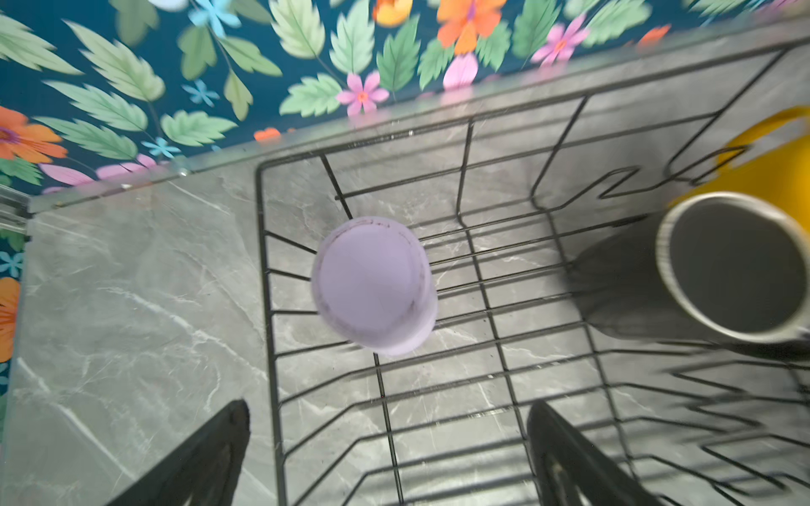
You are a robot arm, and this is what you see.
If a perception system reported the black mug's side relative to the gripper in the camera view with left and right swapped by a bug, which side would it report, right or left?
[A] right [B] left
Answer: [B]
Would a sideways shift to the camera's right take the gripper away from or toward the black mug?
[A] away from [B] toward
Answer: [B]
